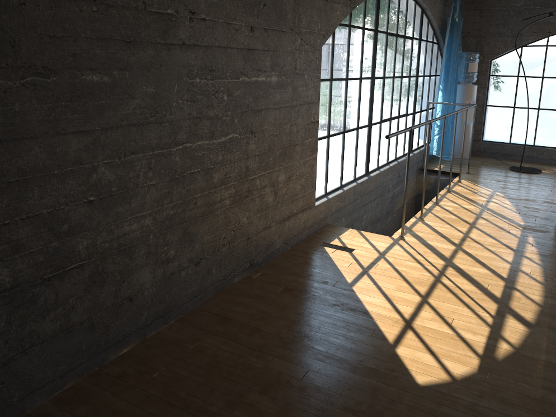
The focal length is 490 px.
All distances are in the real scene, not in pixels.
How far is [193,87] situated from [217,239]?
0.84 metres

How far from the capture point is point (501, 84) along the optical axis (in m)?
21.2

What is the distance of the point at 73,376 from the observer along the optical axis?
2.02 m

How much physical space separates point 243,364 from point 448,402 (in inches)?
32.8

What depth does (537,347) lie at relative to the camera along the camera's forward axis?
7.74ft

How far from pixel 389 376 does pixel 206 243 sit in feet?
3.62

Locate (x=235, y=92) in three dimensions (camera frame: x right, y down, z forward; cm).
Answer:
(-23, -62, 261)

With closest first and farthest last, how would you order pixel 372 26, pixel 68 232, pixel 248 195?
pixel 68 232, pixel 248 195, pixel 372 26

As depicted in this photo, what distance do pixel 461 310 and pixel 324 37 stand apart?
200 cm

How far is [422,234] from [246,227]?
1.56 meters

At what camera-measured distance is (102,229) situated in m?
2.00

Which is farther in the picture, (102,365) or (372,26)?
(372,26)

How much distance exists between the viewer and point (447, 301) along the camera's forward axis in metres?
2.78

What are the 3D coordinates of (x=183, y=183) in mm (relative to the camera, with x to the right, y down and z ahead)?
(-454, -119, 2378)

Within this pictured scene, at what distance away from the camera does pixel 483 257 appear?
11.2 feet

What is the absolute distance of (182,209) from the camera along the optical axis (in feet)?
7.88

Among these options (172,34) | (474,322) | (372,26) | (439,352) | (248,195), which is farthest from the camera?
(372,26)

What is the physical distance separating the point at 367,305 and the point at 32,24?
2.05 m

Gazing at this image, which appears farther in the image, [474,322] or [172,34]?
[474,322]

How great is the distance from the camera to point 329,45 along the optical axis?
97.1 feet

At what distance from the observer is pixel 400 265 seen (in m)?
3.25

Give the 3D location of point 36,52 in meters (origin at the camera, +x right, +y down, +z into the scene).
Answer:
(-0.80, -0.52, 1.61)

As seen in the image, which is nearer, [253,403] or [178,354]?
[253,403]
